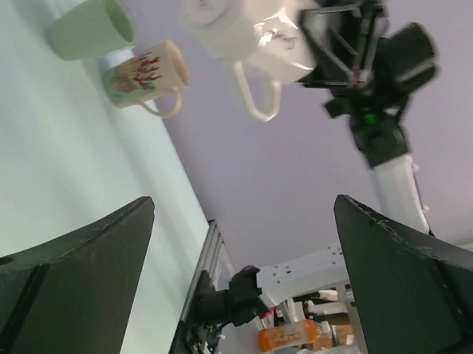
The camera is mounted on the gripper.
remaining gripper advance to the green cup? around 351 mm
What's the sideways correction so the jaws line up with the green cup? left 212 mm
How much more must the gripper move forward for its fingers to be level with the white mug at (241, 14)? around 120 mm
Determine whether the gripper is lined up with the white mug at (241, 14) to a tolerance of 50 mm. yes
